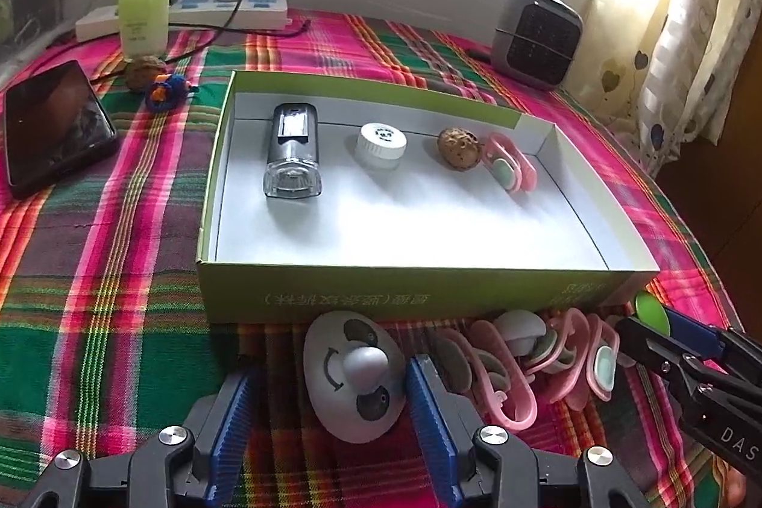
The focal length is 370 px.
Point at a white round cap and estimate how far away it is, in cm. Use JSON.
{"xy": [380, 146], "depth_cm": 19.0}
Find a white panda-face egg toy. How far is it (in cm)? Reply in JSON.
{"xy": [353, 381], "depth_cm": 10.8}
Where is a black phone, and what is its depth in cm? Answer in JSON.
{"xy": [58, 125], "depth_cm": 17.9}
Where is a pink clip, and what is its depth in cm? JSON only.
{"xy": [510, 161], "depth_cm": 21.5}
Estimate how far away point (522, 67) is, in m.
0.383
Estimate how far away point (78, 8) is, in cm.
37.4
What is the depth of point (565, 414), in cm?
13.4
